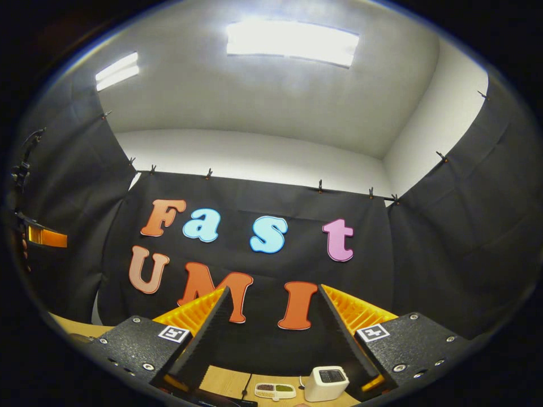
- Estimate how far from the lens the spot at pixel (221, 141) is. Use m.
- about 2.318 metres
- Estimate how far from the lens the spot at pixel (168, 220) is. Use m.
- about 0.957 metres
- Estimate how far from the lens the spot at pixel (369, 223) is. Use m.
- about 0.949 metres
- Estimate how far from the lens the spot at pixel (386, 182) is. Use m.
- about 2.081 metres
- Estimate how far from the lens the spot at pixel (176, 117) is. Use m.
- about 2.262 metres
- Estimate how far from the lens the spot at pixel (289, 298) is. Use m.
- about 0.711 metres
